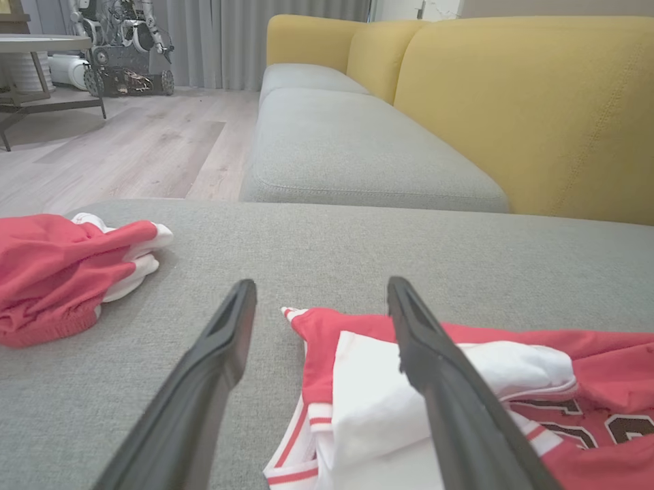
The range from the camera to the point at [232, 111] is 2.63 m.
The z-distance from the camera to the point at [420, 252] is 0.37 m.
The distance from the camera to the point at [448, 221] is 0.47 m.
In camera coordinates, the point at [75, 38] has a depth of 1.66 m.
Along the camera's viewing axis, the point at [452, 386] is 0.07 m out.
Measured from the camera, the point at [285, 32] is 2.58 m away.
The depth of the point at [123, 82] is 2.72 m.
